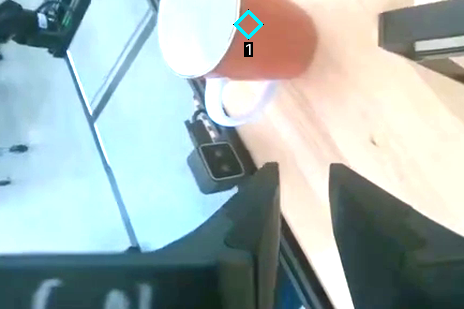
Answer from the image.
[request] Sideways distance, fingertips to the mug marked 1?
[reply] 33 millimeters to the left
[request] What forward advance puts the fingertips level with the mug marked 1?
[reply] About 156 millimeters
